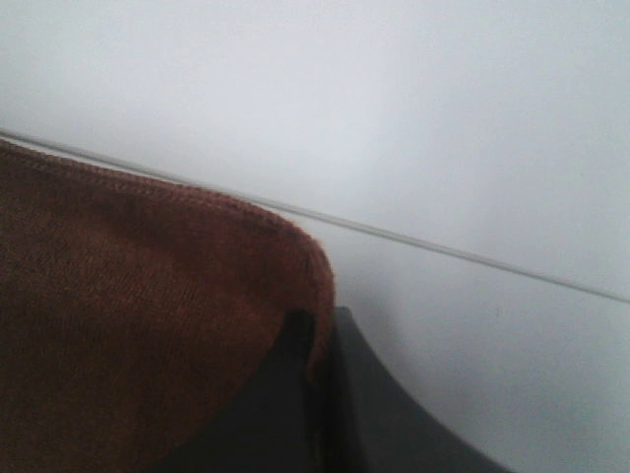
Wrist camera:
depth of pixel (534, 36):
0.260 m
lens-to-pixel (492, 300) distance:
0.208 m
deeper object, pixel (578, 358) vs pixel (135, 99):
Pixel (135, 99)
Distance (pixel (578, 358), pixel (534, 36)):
0.163 m
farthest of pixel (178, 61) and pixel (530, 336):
Pixel (178, 61)
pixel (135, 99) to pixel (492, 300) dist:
0.196 m
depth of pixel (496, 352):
0.198 m
